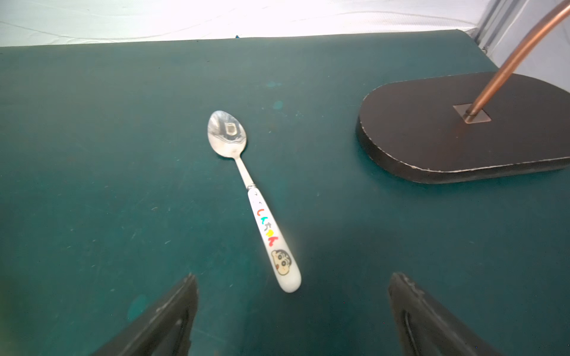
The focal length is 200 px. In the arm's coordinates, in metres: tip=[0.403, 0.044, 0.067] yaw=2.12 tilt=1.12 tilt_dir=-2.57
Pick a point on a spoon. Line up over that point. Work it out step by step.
Spoon: at (226, 136)
Where the gripper would land: (289, 307)
Error right in the picture ≈ -0.070 m
Error up in the picture ≈ 0.153 m
Picture right, in the arm's axes = (cos(yaw), sin(yaw)) = (cos(2.12), sin(2.12)) = (-0.522, 0.853)
Picture up, in the arm's axes = (-sin(yaw), cos(yaw)) = (-0.853, -0.522)
Move = error right × picture right + error up × picture up = -0.070 × (-0.522, 0.853) + 0.153 × (-0.853, -0.522) = (-0.094, -0.140) m
Target = tip + move = (0.403, 0.044) + (-0.094, -0.140) = (0.309, -0.096) m
Distance to move = √((-0.094)² + (-0.140)²) = 0.169 m
Lined up before the move (within 0.02 m)? 0.169 ≥ 0.02, so no
